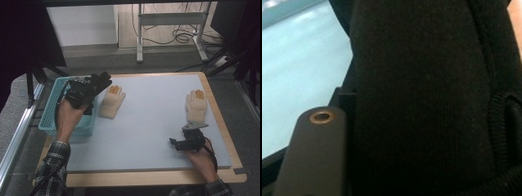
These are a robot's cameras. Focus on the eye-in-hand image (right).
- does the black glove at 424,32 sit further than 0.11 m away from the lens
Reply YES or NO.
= NO
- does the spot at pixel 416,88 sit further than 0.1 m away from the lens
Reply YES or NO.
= NO
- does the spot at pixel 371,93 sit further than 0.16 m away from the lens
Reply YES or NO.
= NO
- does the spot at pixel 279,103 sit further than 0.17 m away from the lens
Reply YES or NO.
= YES
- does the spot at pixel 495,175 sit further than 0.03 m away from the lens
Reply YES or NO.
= YES
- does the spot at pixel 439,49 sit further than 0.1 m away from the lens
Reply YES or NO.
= NO
